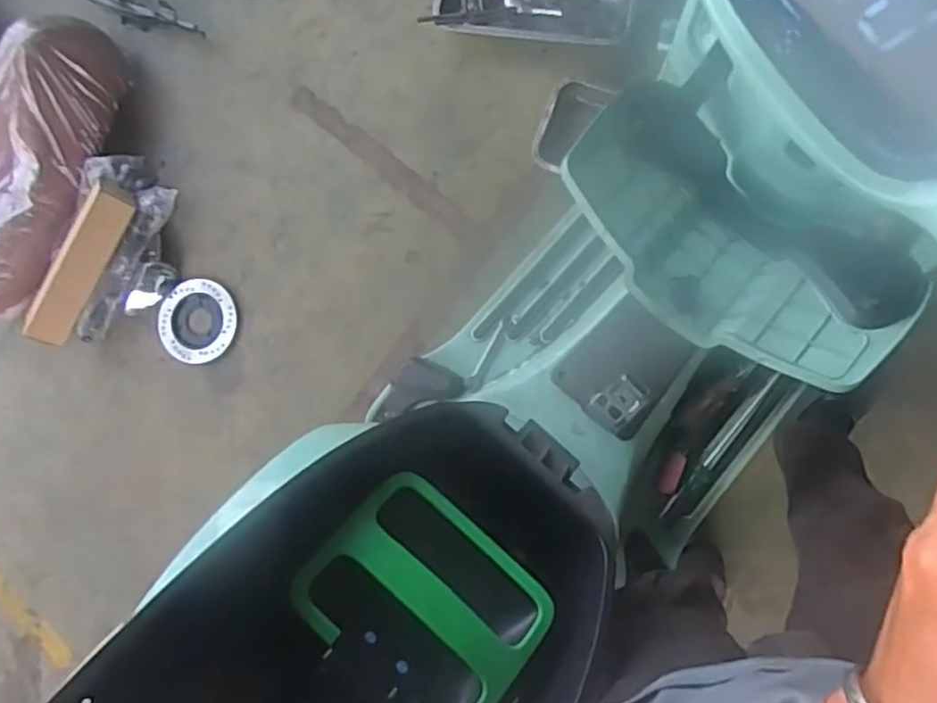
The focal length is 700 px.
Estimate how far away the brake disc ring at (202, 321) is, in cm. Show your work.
Edge pixels: (197, 277), (197, 365)
Real size ≈ 17.5 cm
Size in pixels = 365 − 277 = 88 px
Distance from the camera = focal length × real size ÷ size in pixels = 700 × 17.5 ÷ 88 = 139.2 cm
